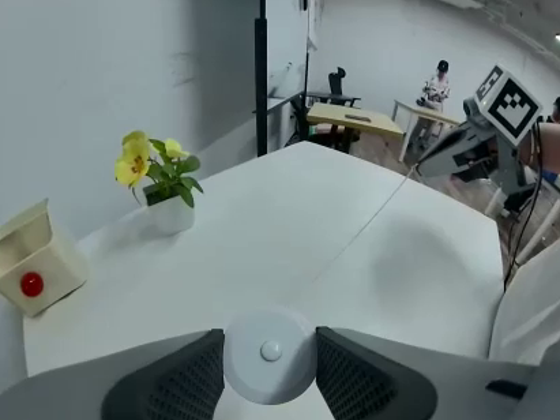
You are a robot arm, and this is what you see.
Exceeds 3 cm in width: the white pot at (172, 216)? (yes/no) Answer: yes
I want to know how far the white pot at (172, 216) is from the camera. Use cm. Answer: roughly 28.9 cm
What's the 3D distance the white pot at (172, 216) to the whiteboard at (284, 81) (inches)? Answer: roughly 26.7 in
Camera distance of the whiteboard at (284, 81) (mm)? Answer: roughly 666 mm
